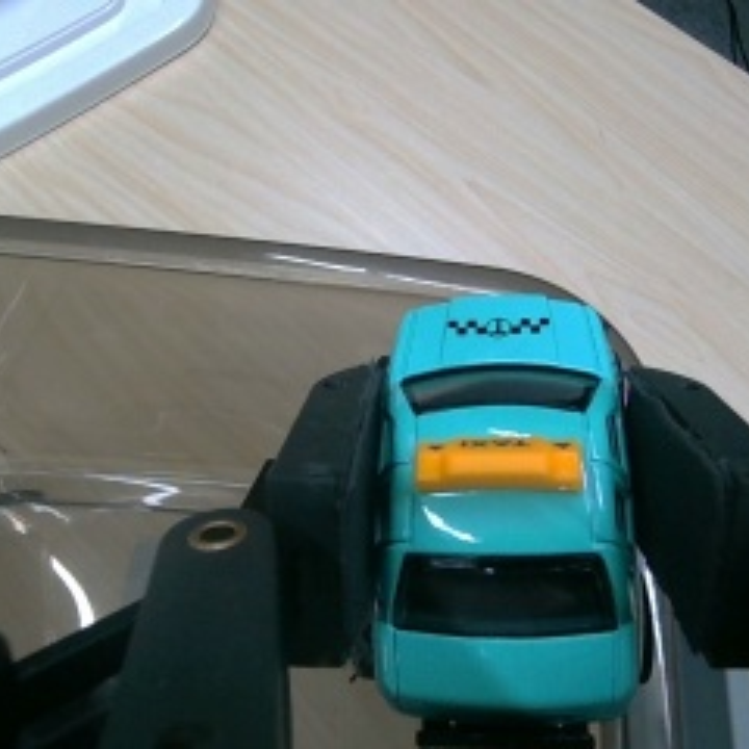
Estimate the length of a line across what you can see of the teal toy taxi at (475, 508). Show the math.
Physical size ≈ 2.9 cm
Edges: (388, 508), (628, 508)
Size in pixels = 628 − 388 = 240 px
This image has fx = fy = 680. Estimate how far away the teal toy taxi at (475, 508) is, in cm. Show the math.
Depth = focal length × physical size ÷ size in pixels = 680 × 2.9 ÷ 240 = 8.2 cm
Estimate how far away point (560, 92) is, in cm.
35.3
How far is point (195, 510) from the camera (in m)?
0.248
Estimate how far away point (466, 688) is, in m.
0.076
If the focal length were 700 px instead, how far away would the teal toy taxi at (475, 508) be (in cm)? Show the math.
Depth = focal length × physical size ÷ size in pixels = 700 × 2.9 ÷ 240 = 8.5 cm
